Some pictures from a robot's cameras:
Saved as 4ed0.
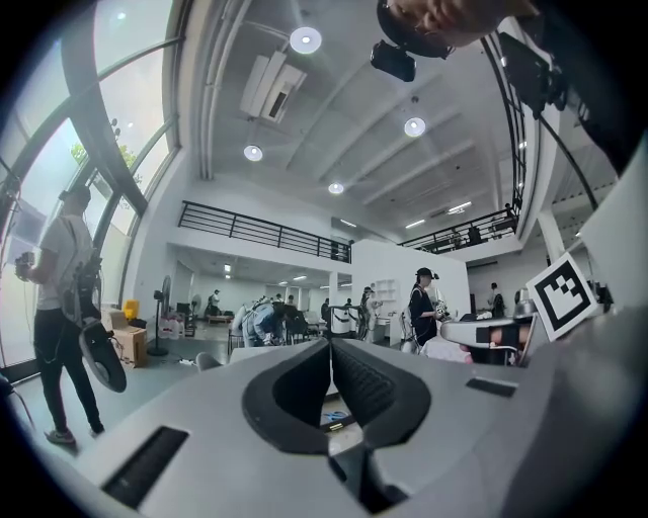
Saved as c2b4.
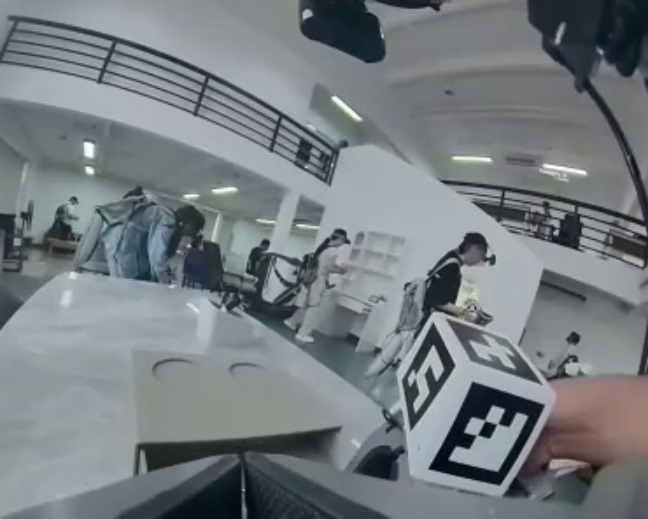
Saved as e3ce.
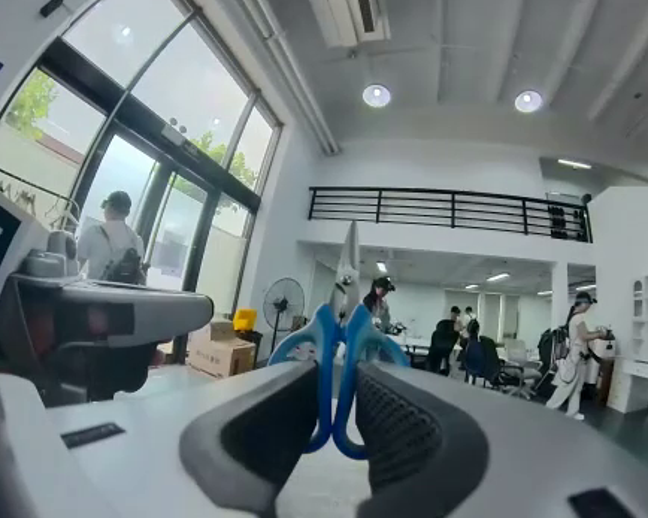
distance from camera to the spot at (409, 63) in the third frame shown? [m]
That's 3.36 meters.

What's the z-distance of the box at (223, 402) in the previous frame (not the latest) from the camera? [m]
Roughly 0.24 meters from the viewpoint.

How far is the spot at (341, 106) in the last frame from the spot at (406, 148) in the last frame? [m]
I get 1.93 meters.

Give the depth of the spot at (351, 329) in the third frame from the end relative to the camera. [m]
It's 4.45 meters away.

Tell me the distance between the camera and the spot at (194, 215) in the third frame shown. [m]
Depth: 2.69 meters.

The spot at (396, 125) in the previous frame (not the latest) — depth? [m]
It's roughly 6.74 meters from the lens.

